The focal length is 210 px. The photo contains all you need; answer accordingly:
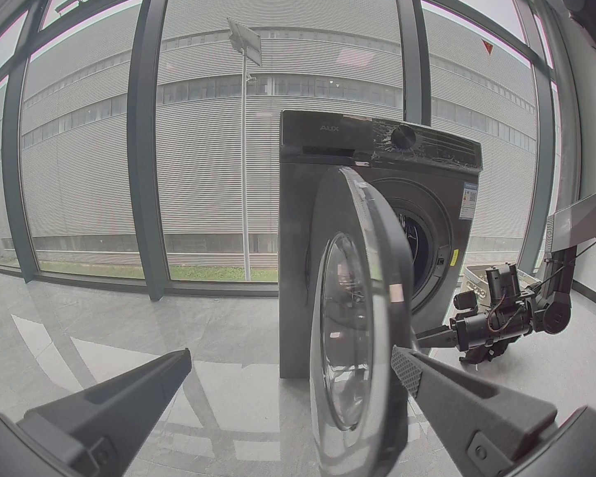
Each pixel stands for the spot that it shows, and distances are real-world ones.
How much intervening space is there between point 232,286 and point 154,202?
66.4cm

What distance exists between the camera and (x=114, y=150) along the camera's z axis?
94.9cm

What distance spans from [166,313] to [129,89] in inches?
46.45

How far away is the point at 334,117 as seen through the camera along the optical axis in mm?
442

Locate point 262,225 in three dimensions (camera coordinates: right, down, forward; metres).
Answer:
(-0.193, -0.073, 1.167)

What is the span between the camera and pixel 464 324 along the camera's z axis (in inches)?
10.71

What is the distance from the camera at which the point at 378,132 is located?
1.487ft

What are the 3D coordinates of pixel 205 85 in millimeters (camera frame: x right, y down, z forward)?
(-473, -806, 919)

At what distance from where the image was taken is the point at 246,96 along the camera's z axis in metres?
0.956

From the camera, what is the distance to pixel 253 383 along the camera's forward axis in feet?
2.116

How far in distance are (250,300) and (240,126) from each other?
940 mm

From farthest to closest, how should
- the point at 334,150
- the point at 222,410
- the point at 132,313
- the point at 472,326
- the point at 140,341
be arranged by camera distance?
the point at 132,313 > the point at 140,341 > the point at 222,410 > the point at 334,150 > the point at 472,326

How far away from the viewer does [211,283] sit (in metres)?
1.230

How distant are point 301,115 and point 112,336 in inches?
46.70

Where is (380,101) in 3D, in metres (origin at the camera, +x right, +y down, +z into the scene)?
(0.452, -0.743, 1.010)

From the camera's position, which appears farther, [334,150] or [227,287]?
[227,287]

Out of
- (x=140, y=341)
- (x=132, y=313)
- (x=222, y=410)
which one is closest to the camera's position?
(x=222, y=410)

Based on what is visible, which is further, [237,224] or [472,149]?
[237,224]

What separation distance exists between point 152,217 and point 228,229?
43.5 cm

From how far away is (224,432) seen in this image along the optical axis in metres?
0.458

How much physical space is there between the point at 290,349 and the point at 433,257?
509 mm

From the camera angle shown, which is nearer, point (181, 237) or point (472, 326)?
point (472, 326)

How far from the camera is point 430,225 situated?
0.538 m
